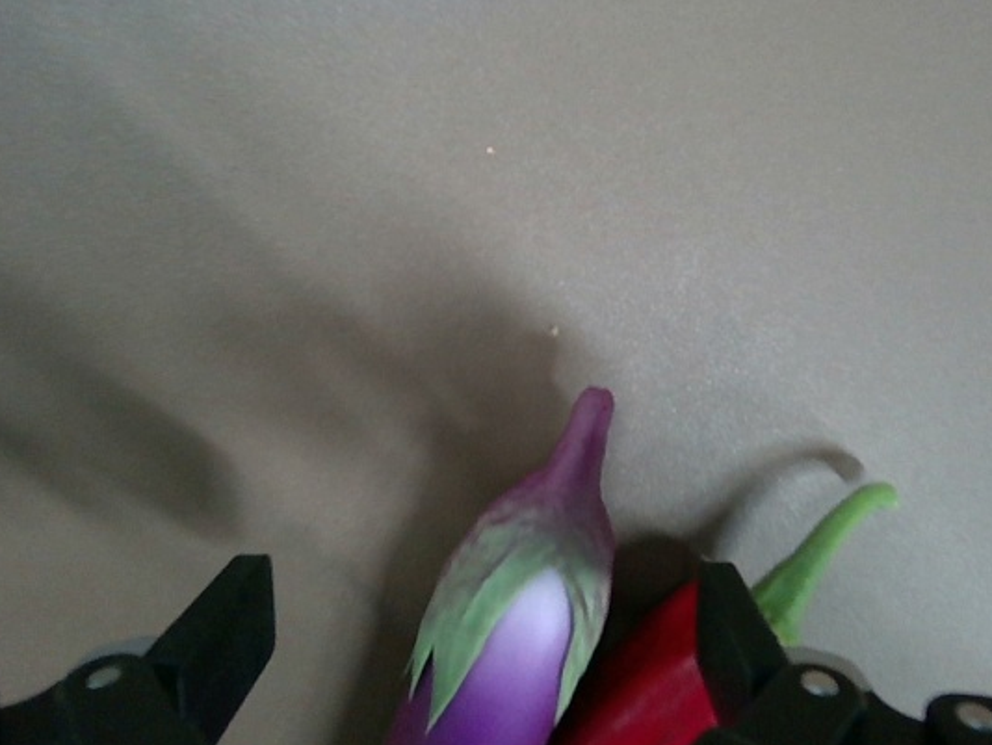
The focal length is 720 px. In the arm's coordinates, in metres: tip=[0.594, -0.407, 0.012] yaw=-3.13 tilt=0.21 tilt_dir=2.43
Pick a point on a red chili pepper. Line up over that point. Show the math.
Red chili pepper: at (643, 708)
Where the gripper would land: (486, 603)
Error right in the picture ≈ 0.036 m
Error up in the picture ≈ -0.026 m
Picture right, in the arm's axes = (cos(yaw), sin(yaw)) = (cos(-3.13), sin(-3.13)) = (-1.000, -0.012)
Picture up, in the arm's axes = (-sin(yaw), cos(yaw)) = (0.012, -1.000)
Move = error right · picture right + error up · picture up = 0.036 · (-1.000, -0.012) + (-0.026) · (0.012, -1.000) = (-0.036, 0.026) m
New position = tip + move = (0.594, -0.407) + (-0.036, 0.026) = (0.558, -0.381) m
Length of the move = √((-0.036)² + 0.026²) = 0.044 m
Lined up before moving (within 0.02 m)? 0.044 ≥ 0.02, so no
